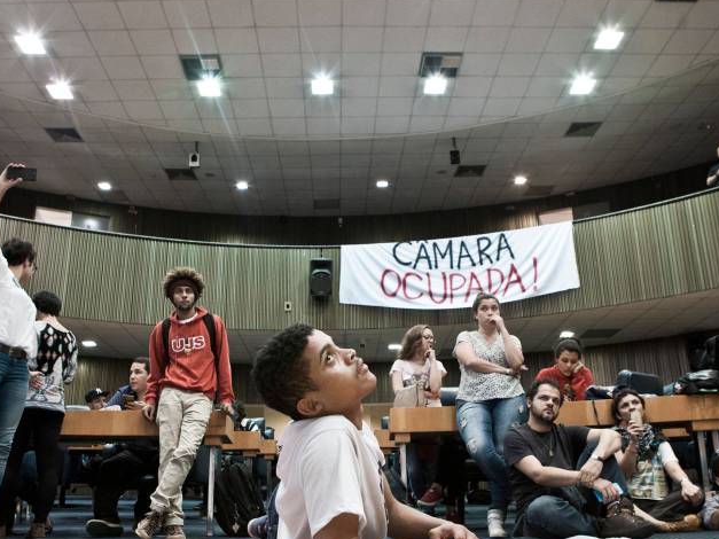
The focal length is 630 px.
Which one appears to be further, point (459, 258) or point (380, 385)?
point (380, 385)

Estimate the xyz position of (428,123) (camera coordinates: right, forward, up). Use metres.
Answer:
(1.16, 10.77, 2.46)

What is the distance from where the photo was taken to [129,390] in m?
5.93

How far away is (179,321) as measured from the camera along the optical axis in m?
4.24

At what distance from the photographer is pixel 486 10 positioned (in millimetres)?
8227

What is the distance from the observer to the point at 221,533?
4.68 m

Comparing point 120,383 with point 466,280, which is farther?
point 120,383

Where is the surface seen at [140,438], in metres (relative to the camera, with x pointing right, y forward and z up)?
(-1.61, 4.53, -1.24)

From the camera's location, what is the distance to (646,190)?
13010 millimetres

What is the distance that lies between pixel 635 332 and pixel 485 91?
5.93 m

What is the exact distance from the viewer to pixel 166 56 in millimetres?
8925

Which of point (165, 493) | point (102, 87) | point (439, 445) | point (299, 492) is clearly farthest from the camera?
point (102, 87)

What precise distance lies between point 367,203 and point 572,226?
4.61 meters

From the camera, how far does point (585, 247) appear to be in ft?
36.0

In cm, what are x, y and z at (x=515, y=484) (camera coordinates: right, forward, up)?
(92, 364, -127)

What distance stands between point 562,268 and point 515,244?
2.93 ft

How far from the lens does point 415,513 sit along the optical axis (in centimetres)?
171

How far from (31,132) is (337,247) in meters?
5.64

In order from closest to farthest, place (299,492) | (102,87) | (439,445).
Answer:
1. (299,492)
2. (439,445)
3. (102,87)

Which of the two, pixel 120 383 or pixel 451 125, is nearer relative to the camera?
pixel 451 125

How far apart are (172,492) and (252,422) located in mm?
3113

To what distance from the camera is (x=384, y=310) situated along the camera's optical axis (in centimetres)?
1153

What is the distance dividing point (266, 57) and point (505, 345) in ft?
20.6
